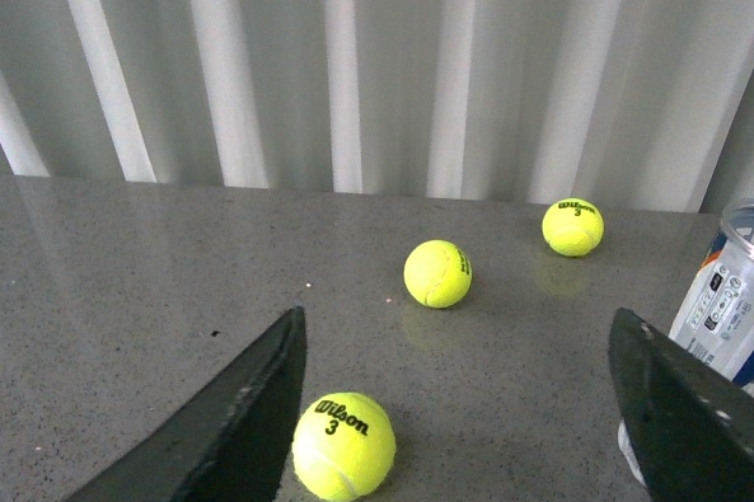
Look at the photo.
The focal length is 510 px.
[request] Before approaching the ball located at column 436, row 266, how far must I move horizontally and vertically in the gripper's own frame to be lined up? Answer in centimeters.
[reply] Right by 2.0 centimeters, down by 20.7 centimeters.
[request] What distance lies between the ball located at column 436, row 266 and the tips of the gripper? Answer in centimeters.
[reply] About 37.9 centimeters.
